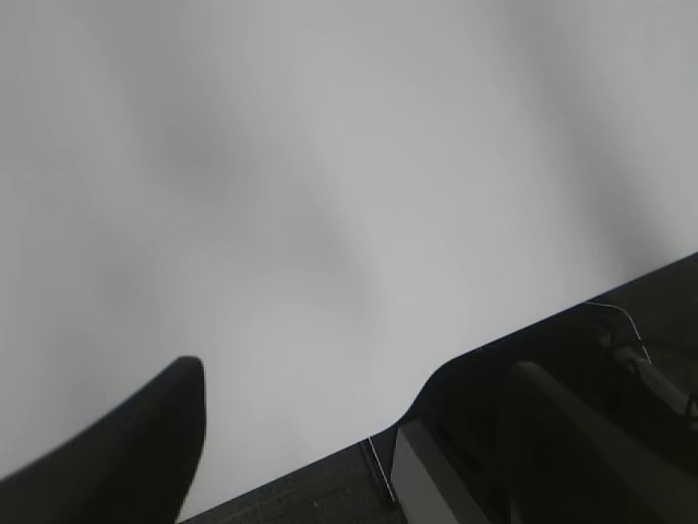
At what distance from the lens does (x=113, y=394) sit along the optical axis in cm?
33.5

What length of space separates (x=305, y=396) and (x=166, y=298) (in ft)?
0.35

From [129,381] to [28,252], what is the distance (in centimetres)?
10.7

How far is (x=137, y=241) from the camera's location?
344 mm

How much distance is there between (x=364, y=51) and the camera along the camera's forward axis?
1.134 feet

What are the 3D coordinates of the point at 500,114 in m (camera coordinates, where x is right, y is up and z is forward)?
(0.092, 0.083, 0.335)

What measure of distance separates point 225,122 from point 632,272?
0.27m

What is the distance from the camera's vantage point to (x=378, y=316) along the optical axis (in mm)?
328

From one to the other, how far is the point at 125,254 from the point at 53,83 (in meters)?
0.13

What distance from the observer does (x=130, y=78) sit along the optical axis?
35.5 cm

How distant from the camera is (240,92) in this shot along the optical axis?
1.146 ft

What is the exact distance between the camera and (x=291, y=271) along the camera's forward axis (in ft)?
1.10

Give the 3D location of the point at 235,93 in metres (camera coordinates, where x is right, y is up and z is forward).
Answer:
(-0.076, 0.100, 0.349)

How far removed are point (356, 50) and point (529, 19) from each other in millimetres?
111

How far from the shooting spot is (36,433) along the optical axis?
0.34 metres

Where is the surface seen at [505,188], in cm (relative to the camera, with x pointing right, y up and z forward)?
(9.5, 3.6, 33.1)

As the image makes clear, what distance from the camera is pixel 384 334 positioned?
12.87 inches

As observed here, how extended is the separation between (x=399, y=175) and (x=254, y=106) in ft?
0.34
